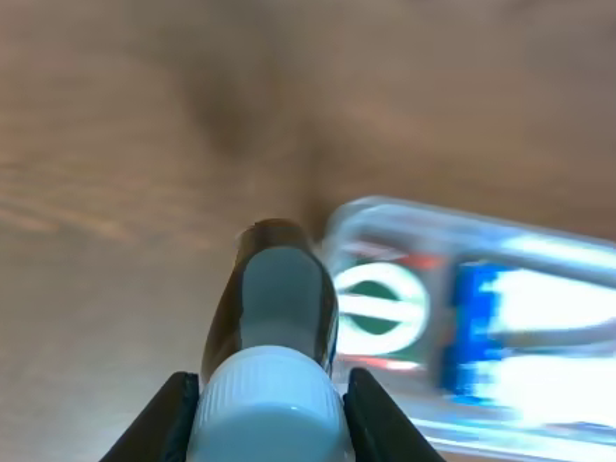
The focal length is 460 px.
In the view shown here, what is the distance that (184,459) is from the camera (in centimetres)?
7.7

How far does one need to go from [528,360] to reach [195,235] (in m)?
0.268

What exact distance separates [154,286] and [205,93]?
0.158 meters

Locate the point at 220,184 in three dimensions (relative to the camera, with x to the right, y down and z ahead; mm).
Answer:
(-69, -37, 352)

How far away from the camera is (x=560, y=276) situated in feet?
1.341

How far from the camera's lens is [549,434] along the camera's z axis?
1.215 feet

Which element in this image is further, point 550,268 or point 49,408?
point 550,268

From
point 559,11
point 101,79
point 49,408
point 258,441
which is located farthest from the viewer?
point 559,11

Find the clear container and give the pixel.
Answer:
(507,240)

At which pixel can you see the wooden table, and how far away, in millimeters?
(17, 147), 318 millimeters

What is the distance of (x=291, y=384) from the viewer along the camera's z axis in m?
0.076

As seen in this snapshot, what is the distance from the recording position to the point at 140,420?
69 mm

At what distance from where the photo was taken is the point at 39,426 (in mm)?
298

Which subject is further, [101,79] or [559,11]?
[559,11]

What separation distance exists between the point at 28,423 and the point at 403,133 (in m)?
0.365

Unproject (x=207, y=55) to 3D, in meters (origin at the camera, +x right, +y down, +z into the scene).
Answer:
(-0.082, -0.143, 0.362)

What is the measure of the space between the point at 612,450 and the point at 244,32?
1.464 ft

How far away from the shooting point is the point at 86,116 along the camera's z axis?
333mm

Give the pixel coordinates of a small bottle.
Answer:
(276, 310)

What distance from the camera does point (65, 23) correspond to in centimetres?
33.8
